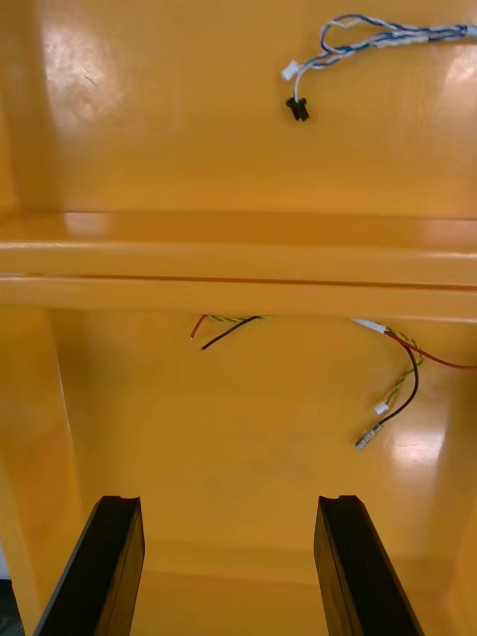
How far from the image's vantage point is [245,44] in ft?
0.62

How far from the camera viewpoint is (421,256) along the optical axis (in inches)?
6.34

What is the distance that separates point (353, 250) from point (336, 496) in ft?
0.70

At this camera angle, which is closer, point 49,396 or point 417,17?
point 417,17

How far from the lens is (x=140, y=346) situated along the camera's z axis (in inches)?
10.06

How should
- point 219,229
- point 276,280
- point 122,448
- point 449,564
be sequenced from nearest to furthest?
point 276,280 < point 219,229 < point 122,448 < point 449,564

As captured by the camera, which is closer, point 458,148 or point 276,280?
point 276,280

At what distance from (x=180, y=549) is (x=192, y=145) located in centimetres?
30.8

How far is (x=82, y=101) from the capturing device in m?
0.20

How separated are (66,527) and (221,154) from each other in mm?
285

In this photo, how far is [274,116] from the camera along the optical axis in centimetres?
20.0

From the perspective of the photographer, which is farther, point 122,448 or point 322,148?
point 122,448

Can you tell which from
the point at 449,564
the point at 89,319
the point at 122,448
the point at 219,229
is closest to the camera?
the point at 219,229

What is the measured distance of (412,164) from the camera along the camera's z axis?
20.4 cm

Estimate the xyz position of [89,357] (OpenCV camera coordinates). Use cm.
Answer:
(-9.3, 2.6, 26.1)

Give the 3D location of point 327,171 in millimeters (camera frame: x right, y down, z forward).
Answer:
(52, -78, 209)

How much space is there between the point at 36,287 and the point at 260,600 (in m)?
0.31

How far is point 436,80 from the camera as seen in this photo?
19.0cm

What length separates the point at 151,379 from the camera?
10.41 inches

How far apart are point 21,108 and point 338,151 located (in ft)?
0.56

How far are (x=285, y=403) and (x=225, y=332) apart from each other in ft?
0.22

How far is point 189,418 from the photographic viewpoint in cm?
27.4

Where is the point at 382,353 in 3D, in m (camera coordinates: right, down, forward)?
(0.096, 0.022, 0.247)
